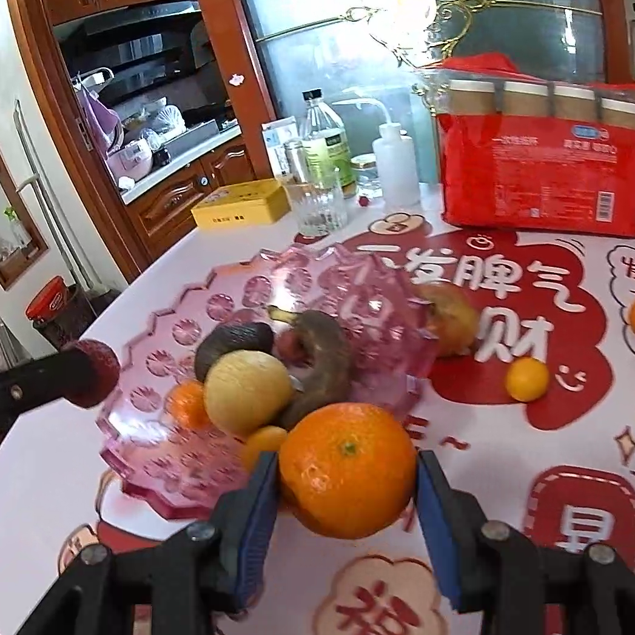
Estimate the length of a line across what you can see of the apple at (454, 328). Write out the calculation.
Actual span ≈ 6.2 cm
Endpoints: (440, 283), (463, 354)
Apparent span = sqrt((463 - 440)^2 + (354 - 283)^2) = 75 px
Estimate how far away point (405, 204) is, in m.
0.527
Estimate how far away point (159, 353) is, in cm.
32.5
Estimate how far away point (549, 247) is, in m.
0.395
